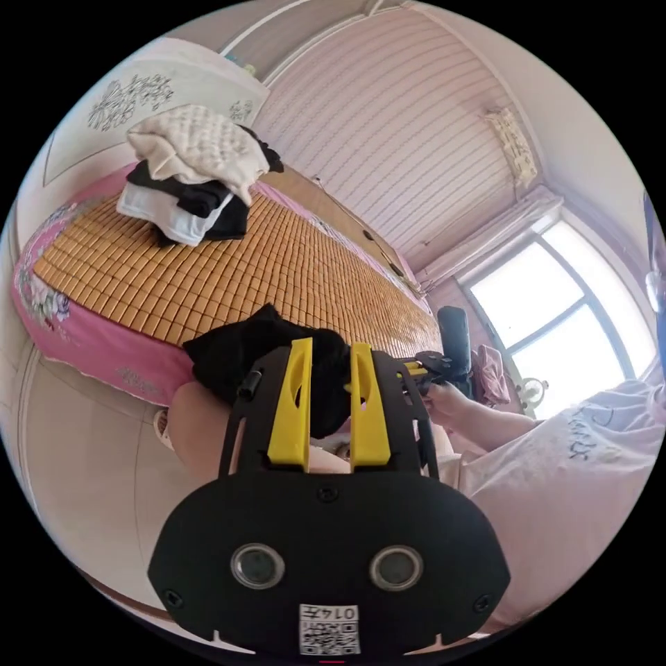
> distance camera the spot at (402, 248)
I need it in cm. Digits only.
227.8
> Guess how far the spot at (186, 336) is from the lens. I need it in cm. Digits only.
28.8
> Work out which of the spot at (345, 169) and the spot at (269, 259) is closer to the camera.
spot at (269, 259)
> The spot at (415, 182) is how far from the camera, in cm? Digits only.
154.7
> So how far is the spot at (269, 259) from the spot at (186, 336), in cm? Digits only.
36.0
